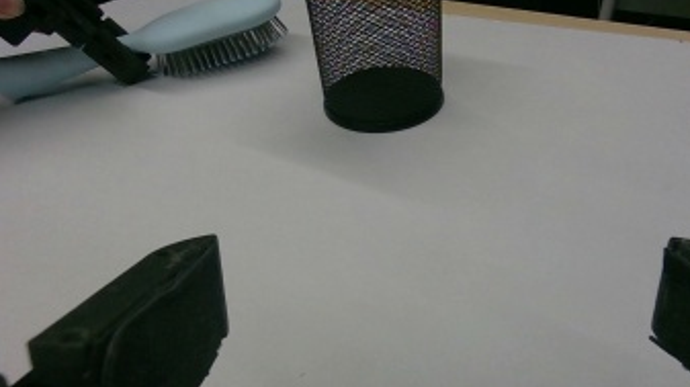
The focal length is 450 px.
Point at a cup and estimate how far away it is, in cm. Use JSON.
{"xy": [373, 13], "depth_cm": 23.4}
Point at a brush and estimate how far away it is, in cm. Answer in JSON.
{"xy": [220, 31], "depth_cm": 34.3}
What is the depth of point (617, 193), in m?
0.226
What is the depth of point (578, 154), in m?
0.252
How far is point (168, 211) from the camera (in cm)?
24.0
